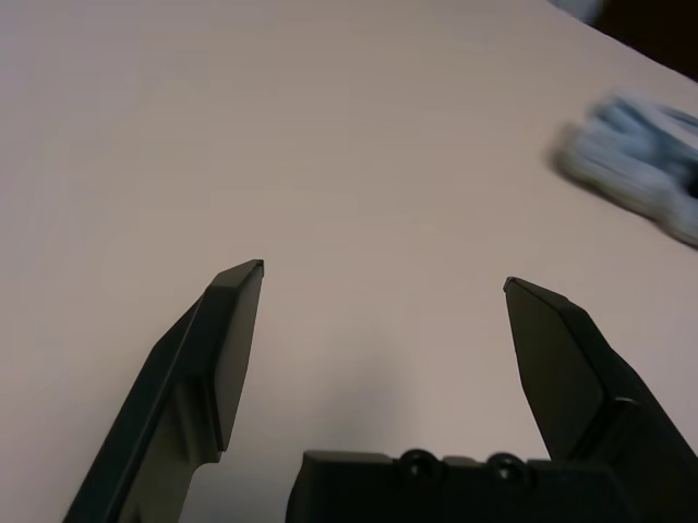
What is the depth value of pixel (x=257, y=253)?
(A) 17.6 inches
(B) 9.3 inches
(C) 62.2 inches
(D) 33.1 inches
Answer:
(B)
